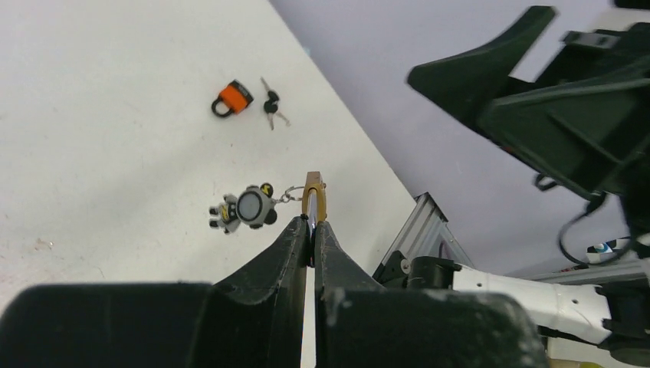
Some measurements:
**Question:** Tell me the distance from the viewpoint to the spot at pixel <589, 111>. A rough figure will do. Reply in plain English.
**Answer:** The depth of the spot at pixel <589, 111> is 17 cm.

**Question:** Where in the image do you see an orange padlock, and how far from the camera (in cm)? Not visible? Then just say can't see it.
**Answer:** <232, 97>, 54 cm

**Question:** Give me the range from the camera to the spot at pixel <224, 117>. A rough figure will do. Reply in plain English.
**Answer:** As far as I can tell, the spot at pixel <224, 117> is 54 cm from the camera.

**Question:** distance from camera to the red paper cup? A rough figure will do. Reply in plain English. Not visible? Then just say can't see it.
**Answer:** can't see it

